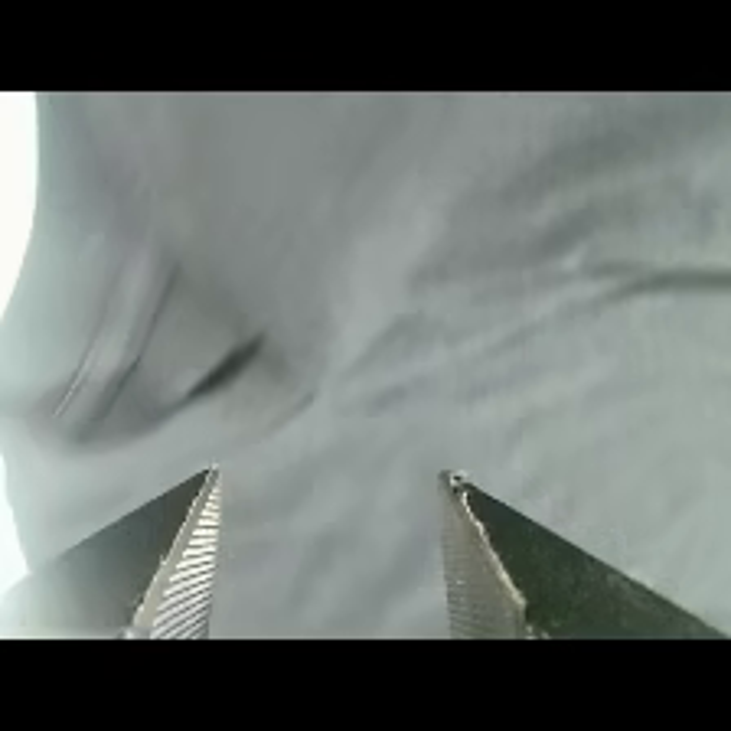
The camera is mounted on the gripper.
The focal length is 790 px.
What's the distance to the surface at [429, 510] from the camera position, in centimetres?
Approximately 26.7 cm.

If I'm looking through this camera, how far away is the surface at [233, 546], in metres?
Approximately 0.249 m.

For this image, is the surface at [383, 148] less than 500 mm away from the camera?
Yes.

